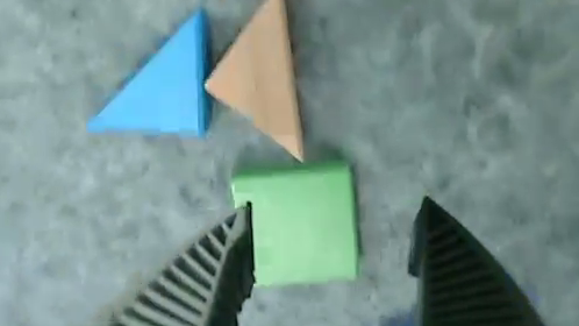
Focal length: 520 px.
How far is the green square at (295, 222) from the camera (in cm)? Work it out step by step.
True size ≈ 3.7 cm
Opposite edges: (291, 166), (301, 283)
Apparent size = √((301 − 291)² + (283 − 166)²) = 117 px
Depth = focal length × true size / apparent size = 520 × 3.7 / 117 = 16.4 cm
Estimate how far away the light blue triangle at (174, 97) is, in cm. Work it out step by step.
True size ≈ 2.5 cm
Opposite edges: (142, 66), (206, 128)
Apparent size = √((206 − 142)² + (128 − 66)²) = 89 px
Depth = focal length × true size / apparent size = 520 × 2.5 / 89 = 14.6 cm
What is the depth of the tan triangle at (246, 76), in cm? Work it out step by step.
True size ≈ 2.5 cm
Opposite edges: (206, 82), (294, 71)
Apparent size = √((294 − 206)² + (82 − 71)²) = 89 px
Depth = focal length × true size / apparent size = 520 × 2.5 / 89 = 14.6 cm
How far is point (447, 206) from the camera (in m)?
0.159
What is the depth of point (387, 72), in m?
0.149
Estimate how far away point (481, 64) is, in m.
0.147
